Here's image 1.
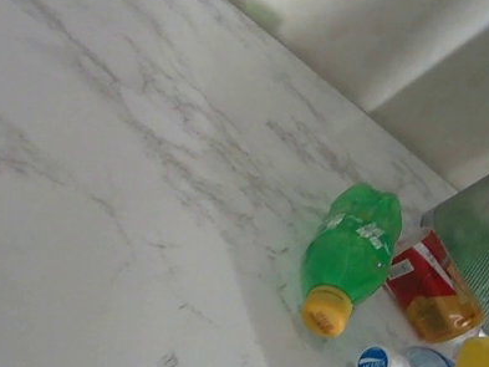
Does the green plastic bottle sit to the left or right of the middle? right
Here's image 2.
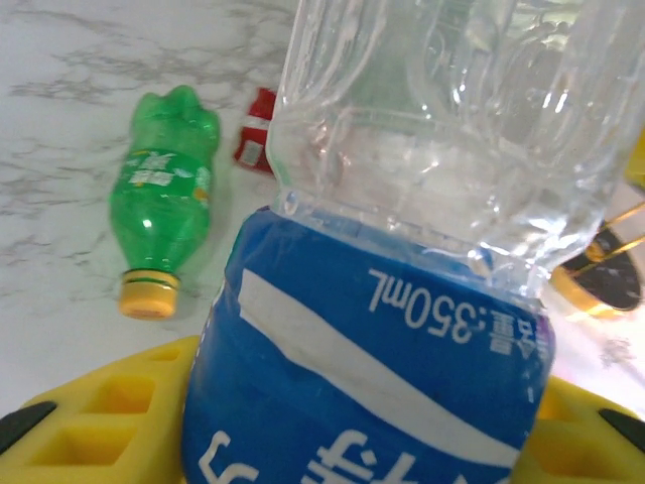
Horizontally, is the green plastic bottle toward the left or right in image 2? left
